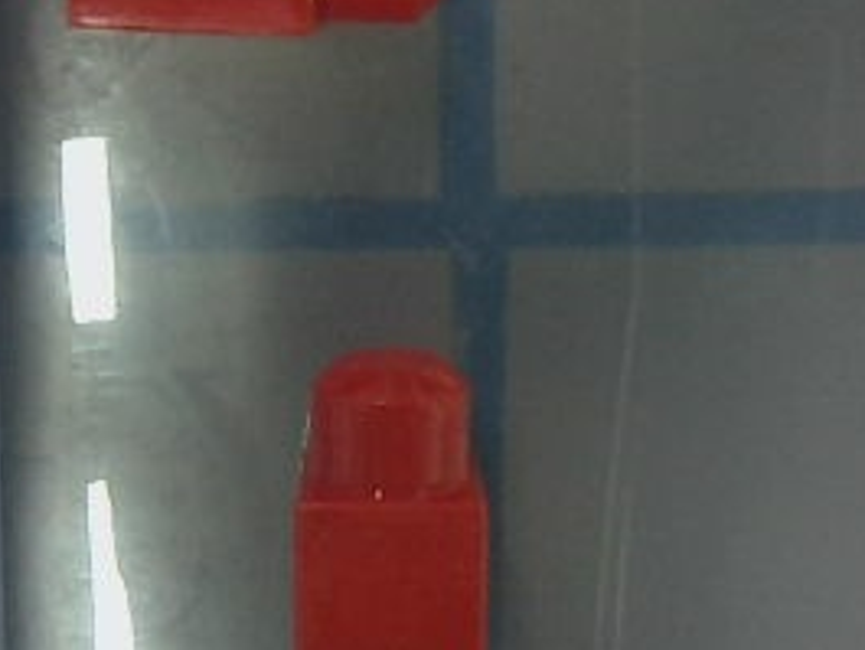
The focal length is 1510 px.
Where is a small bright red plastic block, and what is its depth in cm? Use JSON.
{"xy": [393, 543], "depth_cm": 24.2}
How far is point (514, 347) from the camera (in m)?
0.274
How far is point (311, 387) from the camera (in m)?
0.257
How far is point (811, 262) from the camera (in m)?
0.271
